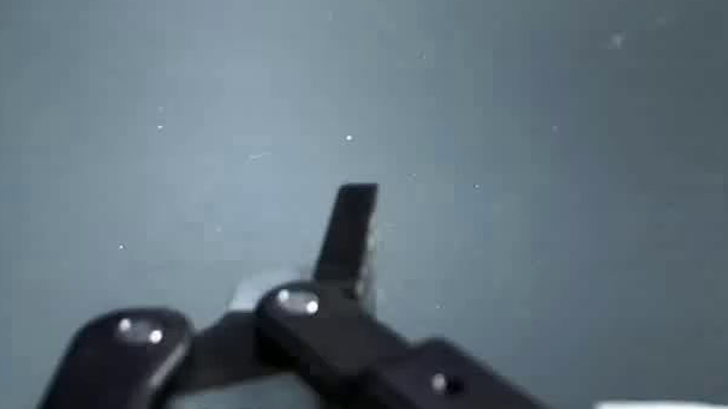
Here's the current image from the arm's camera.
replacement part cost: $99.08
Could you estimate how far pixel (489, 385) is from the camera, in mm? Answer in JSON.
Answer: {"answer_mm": 93}
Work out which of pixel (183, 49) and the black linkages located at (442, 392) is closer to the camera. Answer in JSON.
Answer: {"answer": "black linkages located at (442, 392)"}
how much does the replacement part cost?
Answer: $99.08
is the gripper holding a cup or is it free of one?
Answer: free of one
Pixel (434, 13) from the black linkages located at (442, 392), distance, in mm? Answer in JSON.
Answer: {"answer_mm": 488}
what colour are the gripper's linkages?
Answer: black
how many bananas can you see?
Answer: none
